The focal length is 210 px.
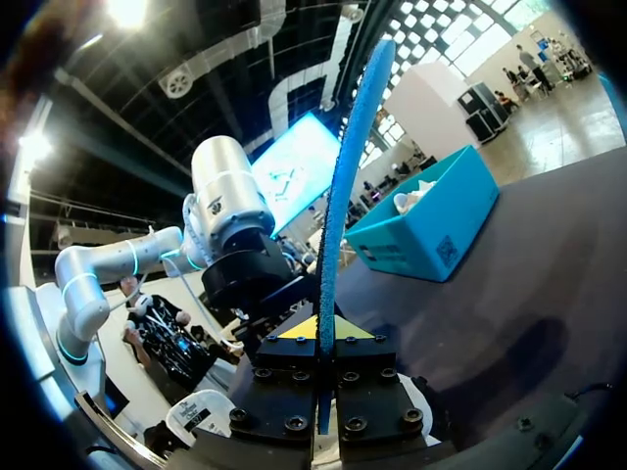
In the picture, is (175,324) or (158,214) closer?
(175,324)

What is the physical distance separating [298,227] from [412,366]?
3968mm

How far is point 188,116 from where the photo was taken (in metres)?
3.276

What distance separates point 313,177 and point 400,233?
56.40 inches

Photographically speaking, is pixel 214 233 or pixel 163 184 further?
pixel 163 184

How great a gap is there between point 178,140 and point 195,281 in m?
3.626

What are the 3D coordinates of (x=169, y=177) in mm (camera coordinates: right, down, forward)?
(-4143, -1664, 4089)

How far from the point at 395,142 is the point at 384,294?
22.423ft

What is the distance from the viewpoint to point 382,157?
6.232 meters

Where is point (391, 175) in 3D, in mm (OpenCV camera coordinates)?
(2079, -2113, 6251)

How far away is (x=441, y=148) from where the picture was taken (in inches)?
179.30

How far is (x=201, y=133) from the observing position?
393.7 cm

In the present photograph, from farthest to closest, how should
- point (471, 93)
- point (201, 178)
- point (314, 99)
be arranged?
point (314, 99) → point (471, 93) → point (201, 178)

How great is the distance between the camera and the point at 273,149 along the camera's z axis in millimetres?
1648

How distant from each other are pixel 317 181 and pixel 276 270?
1547 millimetres

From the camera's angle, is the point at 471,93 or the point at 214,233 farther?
the point at 471,93

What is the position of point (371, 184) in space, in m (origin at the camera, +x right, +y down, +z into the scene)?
(1.433, -1.813, 6.382)

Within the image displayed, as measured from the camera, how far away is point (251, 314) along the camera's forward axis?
0.697ft

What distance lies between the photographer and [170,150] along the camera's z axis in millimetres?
3622

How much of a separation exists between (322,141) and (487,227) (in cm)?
152.0

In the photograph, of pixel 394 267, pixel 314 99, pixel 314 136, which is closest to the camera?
pixel 394 267

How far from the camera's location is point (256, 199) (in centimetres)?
24.6

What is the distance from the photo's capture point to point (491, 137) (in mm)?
3407
